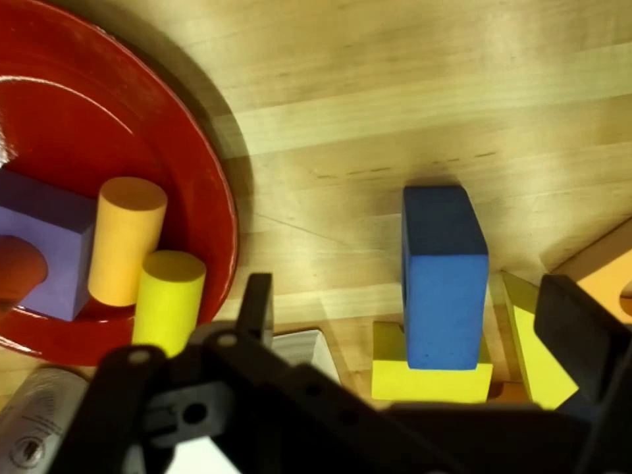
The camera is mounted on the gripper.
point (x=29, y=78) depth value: 27.1 centimeters
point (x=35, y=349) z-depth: 35.4 centimeters
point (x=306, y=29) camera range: 24.7 centimeters
